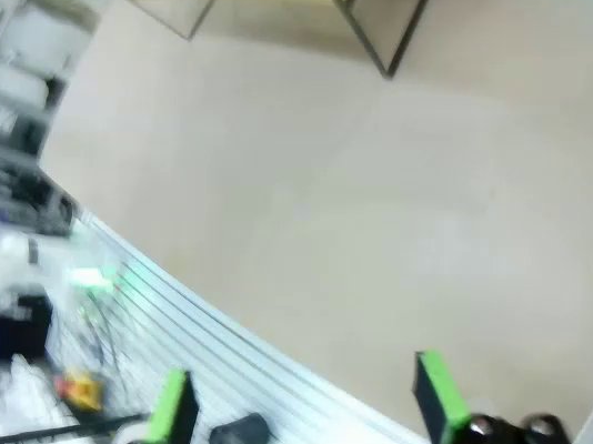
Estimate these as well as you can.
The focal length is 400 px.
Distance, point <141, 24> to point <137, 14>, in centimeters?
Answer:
4.9cm
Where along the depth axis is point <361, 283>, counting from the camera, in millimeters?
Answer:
460mm
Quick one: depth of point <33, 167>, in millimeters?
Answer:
2148mm
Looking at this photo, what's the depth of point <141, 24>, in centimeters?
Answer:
75.5cm
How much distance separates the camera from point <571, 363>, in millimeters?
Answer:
331mm
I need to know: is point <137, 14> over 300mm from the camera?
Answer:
yes
